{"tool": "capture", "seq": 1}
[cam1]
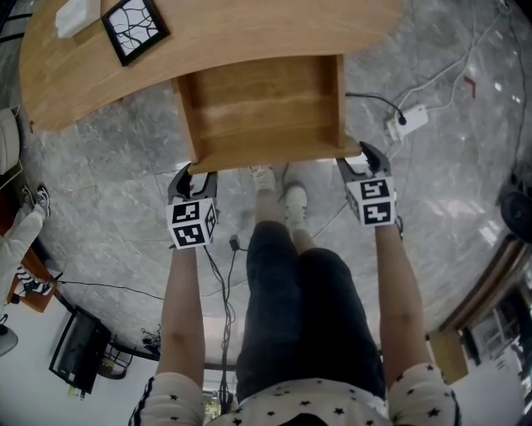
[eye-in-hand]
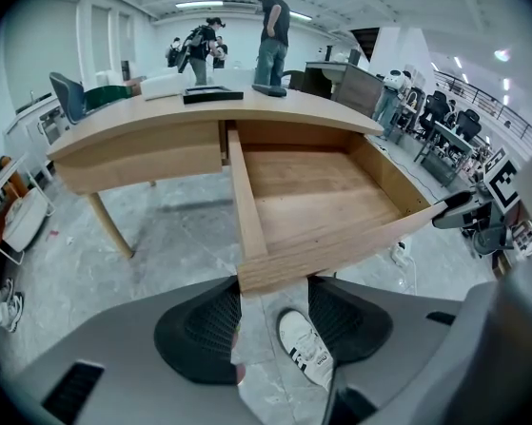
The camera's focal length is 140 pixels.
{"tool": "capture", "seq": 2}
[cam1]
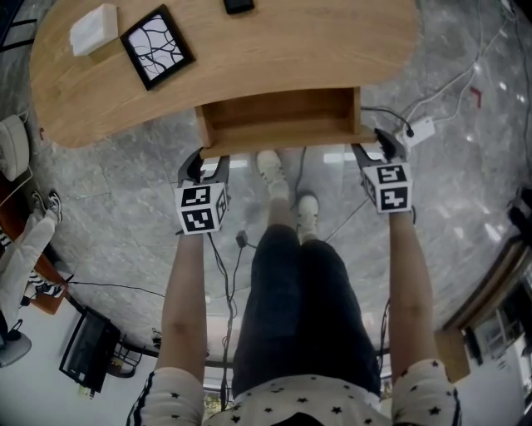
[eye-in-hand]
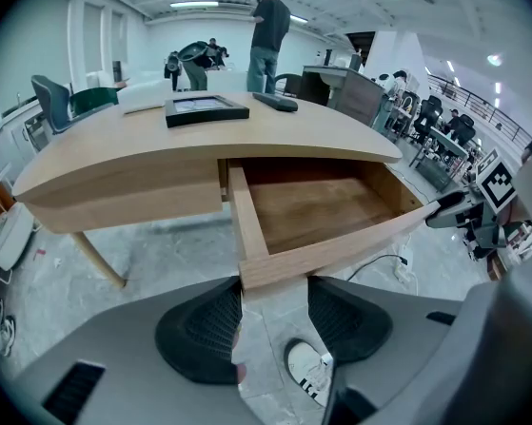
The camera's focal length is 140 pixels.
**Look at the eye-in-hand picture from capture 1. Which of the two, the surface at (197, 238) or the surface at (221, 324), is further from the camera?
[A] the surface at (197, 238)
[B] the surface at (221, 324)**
A

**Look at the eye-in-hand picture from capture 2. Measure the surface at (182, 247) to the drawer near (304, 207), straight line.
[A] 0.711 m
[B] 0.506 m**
B

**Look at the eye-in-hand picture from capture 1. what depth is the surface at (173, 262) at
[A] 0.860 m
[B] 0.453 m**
B

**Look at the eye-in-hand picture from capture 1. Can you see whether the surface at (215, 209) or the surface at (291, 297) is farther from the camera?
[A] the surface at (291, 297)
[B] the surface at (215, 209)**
B

